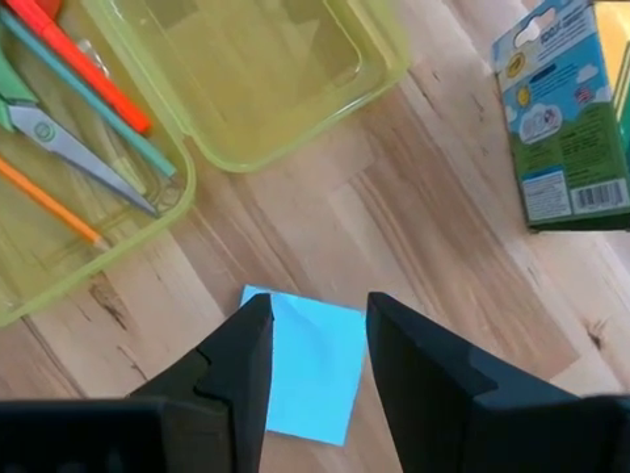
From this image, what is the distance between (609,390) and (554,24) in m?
0.216

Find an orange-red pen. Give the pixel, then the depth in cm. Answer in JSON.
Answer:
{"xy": [106, 88], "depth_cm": 23.3}

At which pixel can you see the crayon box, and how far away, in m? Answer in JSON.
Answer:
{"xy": [586, 111], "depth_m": 0.214}

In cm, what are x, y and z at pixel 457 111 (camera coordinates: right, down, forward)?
(8.8, -7.8, 27.4)

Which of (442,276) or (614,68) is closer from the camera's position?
(614,68)

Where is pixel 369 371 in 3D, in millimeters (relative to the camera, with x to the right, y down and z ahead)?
(32, 80, 258)

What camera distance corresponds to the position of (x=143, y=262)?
0.241 meters

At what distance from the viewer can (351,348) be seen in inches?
9.91

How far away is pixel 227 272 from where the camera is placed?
0.247m

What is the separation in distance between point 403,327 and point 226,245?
0.583 ft

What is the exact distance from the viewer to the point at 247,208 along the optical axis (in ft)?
0.824

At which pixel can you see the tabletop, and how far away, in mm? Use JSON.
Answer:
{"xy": [448, 264], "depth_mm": 267}

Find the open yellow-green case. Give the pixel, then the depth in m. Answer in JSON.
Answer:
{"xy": [29, 250], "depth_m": 0.232}

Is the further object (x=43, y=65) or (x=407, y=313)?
(x=43, y=65)

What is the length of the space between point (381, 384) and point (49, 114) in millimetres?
245

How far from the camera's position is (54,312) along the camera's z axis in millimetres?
232

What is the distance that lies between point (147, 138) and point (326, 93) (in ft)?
0.362

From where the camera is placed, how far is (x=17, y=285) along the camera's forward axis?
23.0 cm

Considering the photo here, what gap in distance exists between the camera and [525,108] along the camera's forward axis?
254mm

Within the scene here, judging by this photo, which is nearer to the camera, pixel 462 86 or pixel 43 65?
pixel 43 65

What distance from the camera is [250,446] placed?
0.073m
